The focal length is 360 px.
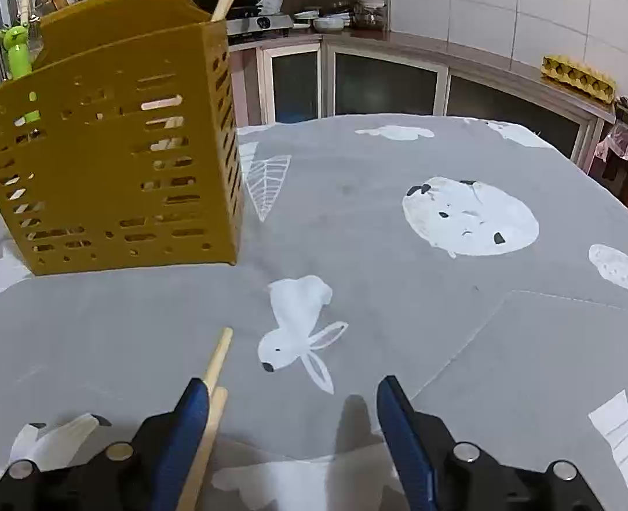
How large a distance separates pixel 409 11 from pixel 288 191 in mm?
1770

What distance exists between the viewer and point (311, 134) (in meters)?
0.320

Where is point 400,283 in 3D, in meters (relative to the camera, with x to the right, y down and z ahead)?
(0.045, 0.014, 0.184)

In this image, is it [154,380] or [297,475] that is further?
[154,380]

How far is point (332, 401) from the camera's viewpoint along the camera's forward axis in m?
0.134

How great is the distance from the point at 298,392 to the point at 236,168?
141 millimetres

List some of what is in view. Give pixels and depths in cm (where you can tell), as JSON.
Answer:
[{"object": "green-handled utensil", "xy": [21, 53]}, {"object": "yellow slotted utensil holder", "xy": [110, 163], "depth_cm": 15.3}, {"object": "table", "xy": [464, 314], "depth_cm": 16.9}]

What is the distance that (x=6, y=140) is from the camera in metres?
0.130

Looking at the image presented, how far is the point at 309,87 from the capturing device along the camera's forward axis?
136.6 centimetres

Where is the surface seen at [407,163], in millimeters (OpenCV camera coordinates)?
(79, -78, 286)

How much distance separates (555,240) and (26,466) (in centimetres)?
30.4

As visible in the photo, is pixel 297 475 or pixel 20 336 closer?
pixel 297 475

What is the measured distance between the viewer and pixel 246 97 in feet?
4.057

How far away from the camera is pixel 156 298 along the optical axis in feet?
0.578

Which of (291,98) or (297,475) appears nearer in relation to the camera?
(297,475)

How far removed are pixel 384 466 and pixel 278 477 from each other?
0.039m

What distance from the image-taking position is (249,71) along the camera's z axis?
116.4cm

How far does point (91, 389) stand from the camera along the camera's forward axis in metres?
0.131
